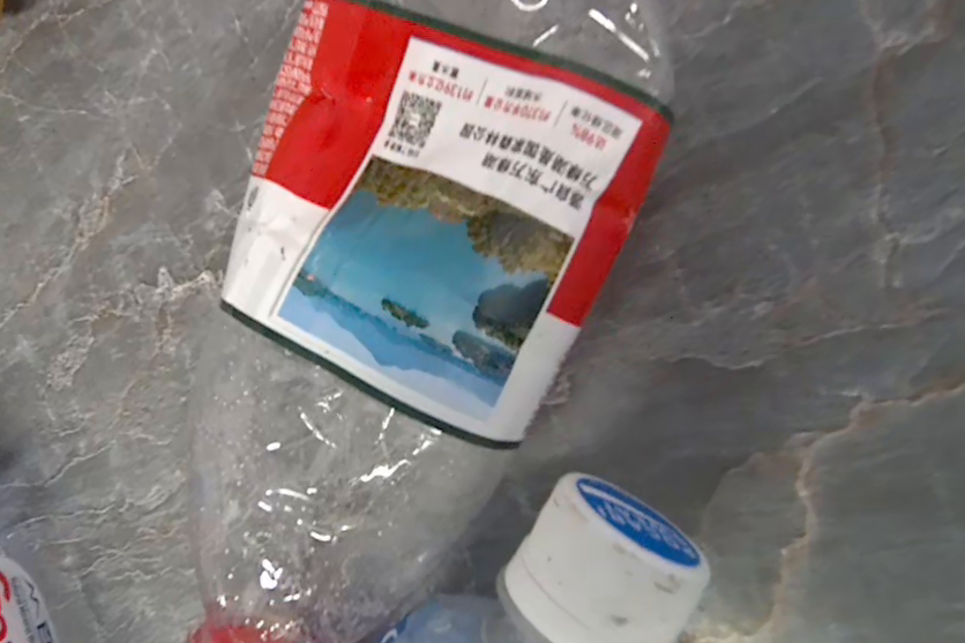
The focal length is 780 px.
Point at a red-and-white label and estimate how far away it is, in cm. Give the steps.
Position in the image: (453, 162)
Endpoints: (260, 146), (603, 283)
Apparent size = sqrt((603 - 260)**2 + (283 - 146)**2) = 369 px
Physical size ~ 7.3 cm
Depth = focal length * physical size / apparent size = 780 * 7.3 / 369 = 15.4 cm
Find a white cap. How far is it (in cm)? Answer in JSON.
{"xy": [606, 576], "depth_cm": 12.7}
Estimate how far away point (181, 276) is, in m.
0.209
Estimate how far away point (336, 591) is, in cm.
14.9
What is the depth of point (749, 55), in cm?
15.8
